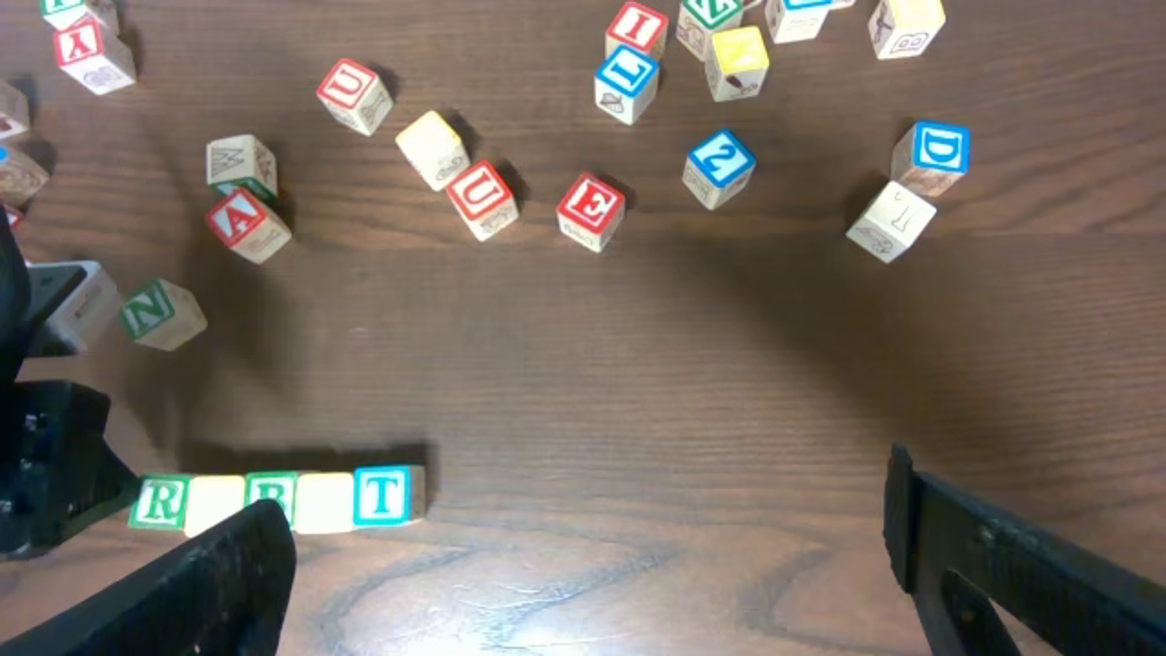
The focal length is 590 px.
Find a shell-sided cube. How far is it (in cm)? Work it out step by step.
Pixel: (252, 230)
Edges: (229, 247), (267, 208)
Apparent size = sqrt((267 - 229)^2 + (247 - 208)^2) = 54 px
Actual size ≈ 3.2 cm
Distance from the camera = focal length * actual size / apparent size = 590 * 3.2 / 54 = 35.0 cm
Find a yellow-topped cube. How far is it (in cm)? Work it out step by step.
Pixel: (735, 66)
Edges: (707, 70), (768, 58)
Apparent size = sqrt((768 - 707)^2 + (70 - 58)^2) = 62 px
Actual size ≈ 3.7 cm
Distance from the camera = focal length * actual size / apparent size = 590 * 3.7 / 62 = 35.2 cm
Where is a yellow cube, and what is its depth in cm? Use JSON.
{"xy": [215, 491], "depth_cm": 31.3}
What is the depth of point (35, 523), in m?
0.21
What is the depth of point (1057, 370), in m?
0.34
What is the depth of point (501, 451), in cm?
34.2
